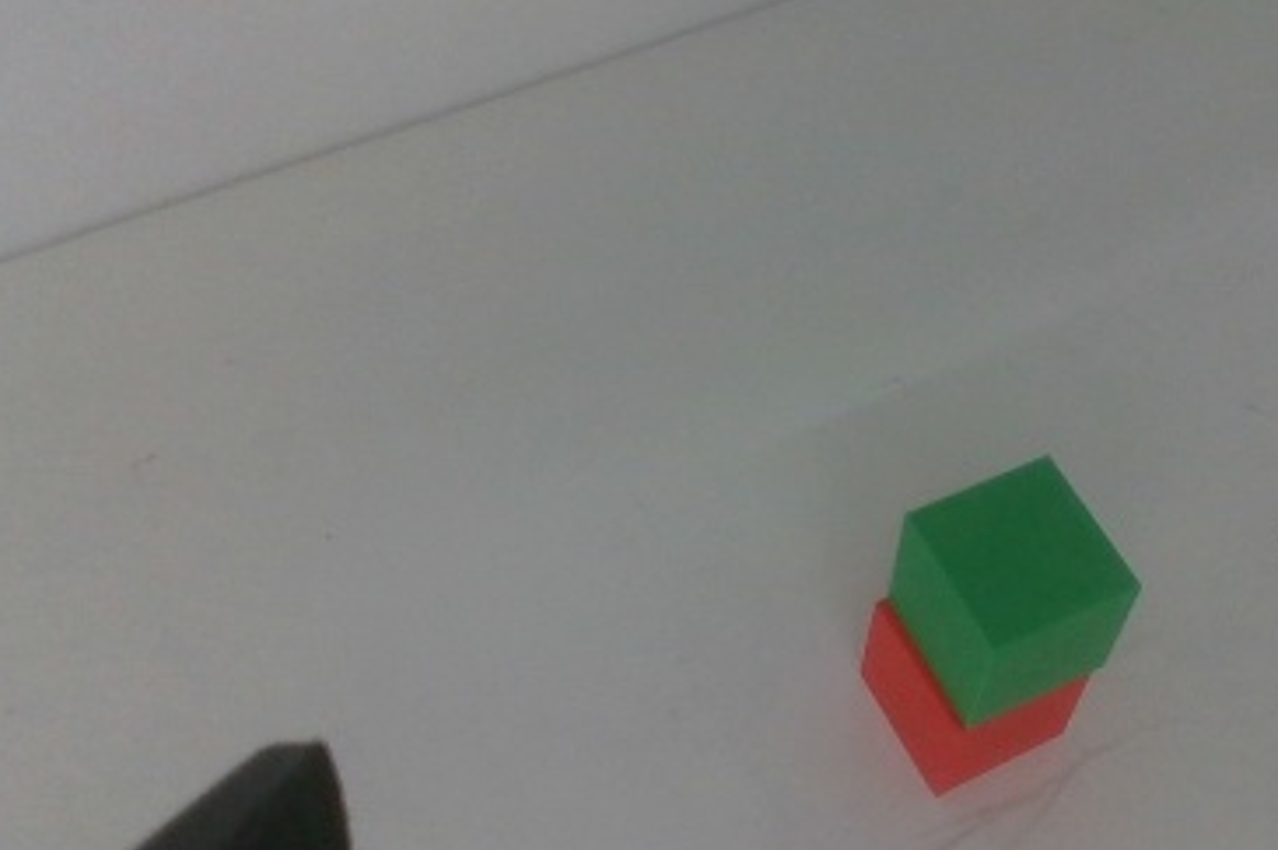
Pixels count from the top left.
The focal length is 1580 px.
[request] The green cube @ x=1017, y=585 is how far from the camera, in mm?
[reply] roughly 437 mm
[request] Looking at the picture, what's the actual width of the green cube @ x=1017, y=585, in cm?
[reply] roughly 6.5 cm
